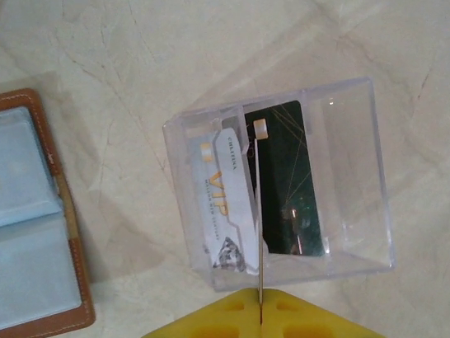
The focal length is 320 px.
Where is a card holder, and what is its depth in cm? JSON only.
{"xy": [42, 284], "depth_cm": 20.5}
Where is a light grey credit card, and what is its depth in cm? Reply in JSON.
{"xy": [216, 160], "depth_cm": 18.9}
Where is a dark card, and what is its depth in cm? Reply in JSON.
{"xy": [291, 227], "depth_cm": 18.2}
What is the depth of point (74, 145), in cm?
21.4
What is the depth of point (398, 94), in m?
0.227
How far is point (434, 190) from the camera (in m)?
0.236
